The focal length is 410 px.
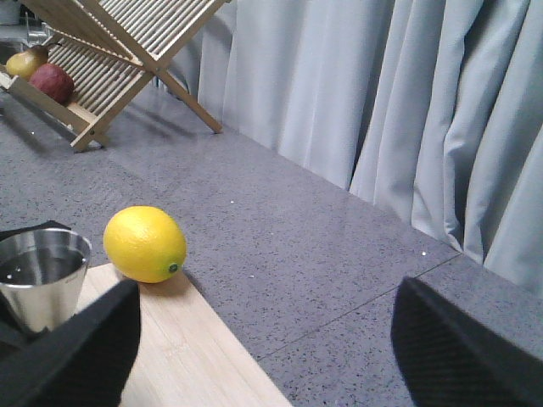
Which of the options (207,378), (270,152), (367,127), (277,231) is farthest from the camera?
(270,152)

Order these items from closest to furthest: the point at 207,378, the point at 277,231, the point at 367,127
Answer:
the point at 207,378 → the point at 277,231 → the point at 367,127

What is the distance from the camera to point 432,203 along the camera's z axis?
559 millimetres

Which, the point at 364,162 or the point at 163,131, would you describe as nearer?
the point at 364,162

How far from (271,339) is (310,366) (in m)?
0.041

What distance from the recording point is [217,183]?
64.3 cm

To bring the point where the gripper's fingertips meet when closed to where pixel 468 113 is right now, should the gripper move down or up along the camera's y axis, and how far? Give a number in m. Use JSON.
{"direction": "up", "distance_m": 0.125}

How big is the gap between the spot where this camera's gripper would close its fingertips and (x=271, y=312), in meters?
0.293

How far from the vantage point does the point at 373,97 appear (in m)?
0.640

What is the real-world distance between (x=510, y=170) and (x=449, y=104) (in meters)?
0.102

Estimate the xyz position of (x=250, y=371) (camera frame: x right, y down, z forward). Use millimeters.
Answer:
(-18, 133, 312)

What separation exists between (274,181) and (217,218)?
15.8cm

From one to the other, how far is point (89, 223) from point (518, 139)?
0.501 m

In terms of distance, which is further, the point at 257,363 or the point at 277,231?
the point at 277,231

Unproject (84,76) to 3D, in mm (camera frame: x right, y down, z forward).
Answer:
(-365, -226, 805)

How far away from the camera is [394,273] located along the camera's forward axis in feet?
1.593

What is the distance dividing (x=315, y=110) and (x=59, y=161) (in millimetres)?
412

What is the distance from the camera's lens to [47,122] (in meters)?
0.793

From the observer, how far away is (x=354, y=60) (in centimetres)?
62.0

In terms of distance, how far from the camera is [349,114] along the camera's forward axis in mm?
649

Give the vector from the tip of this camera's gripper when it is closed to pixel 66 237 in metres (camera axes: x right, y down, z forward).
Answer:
(-0.118, -0.007, 0.119)

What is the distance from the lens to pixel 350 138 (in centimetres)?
66.2

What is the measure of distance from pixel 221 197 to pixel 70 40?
582 mm

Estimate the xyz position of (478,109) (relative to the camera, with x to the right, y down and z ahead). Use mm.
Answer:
(232, -96, 476)

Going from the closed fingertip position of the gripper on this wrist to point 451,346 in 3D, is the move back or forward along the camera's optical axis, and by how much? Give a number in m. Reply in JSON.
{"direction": "back", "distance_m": 0.033}

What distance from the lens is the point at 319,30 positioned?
26.59 inches

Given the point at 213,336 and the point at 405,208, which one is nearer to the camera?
the point at 213,336
